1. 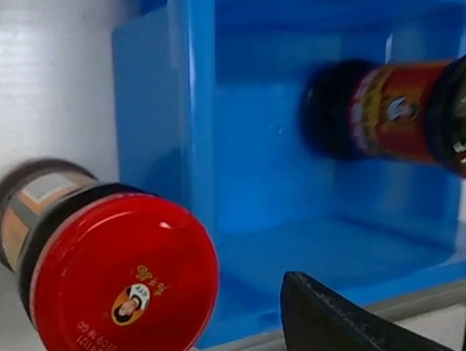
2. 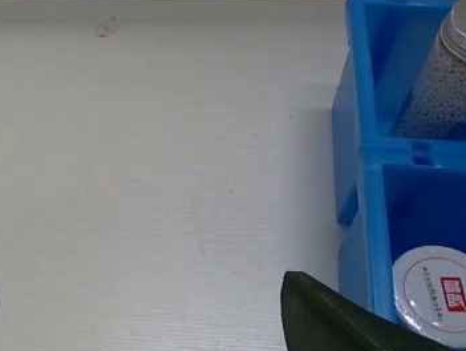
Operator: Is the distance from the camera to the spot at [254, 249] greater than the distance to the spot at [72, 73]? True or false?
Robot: False.
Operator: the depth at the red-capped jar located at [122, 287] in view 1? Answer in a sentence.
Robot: It's roughly 6.4 inches from the lens.
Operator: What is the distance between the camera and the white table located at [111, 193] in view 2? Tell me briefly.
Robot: Somewhere near 17.3 inches.
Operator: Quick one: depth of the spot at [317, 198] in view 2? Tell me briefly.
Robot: Close to 17.8 inches.
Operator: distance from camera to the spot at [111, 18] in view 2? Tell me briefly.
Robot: Depth: 22.4 inches.
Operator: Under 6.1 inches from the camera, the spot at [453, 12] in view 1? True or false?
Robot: False.
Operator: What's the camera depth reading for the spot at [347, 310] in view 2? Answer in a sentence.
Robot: That's 4.4 inches.
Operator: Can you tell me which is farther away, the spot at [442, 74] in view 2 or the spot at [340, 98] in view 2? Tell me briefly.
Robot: Probably the spot at [340, 98] in view 2.
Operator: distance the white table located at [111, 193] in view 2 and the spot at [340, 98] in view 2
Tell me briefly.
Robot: About 8.3 inches.
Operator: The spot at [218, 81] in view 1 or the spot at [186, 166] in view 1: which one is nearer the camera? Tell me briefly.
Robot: the spot at [186, 166] in view 1
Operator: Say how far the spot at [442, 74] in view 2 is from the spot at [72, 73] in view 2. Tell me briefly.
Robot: 13.1 inches
